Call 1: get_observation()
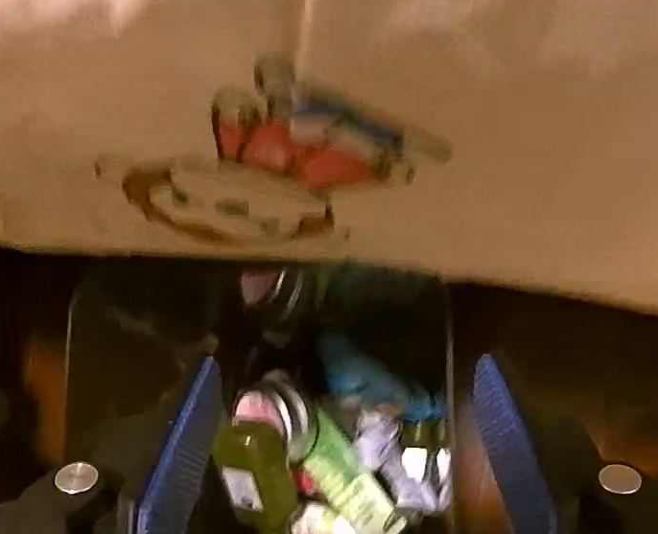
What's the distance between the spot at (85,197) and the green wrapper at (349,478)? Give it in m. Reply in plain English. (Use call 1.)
Roughly 0.301 m in a straight line.
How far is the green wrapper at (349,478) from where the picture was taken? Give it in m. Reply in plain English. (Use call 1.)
It's about 0.415 m away.
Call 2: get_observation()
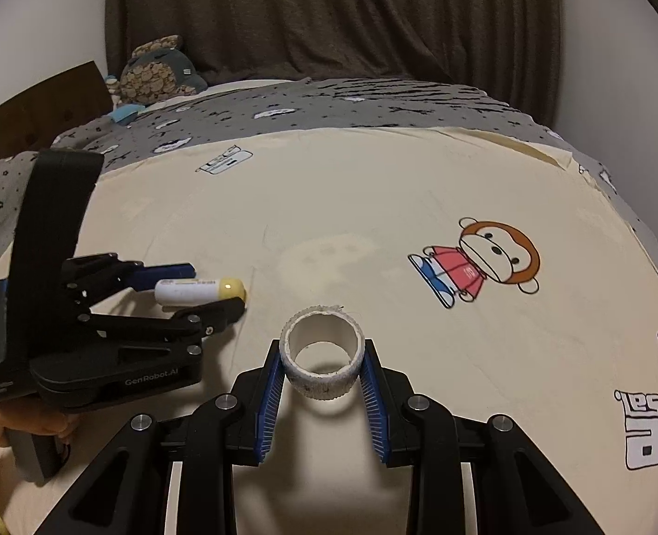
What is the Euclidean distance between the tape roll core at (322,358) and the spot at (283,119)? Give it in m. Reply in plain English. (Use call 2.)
I get 0.487 m.
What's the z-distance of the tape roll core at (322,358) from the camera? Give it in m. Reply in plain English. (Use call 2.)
Roughly 0.156 m from the viewpoint.
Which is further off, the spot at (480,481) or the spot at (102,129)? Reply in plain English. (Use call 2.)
The spot at (102,129), it's more distant.
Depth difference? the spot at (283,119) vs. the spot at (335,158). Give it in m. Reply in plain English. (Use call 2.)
About 0.161 m.
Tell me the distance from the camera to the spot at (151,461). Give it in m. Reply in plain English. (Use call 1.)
Approximately 0.084 m.
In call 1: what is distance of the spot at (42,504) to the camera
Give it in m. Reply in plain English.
Depth: 0.070 m.
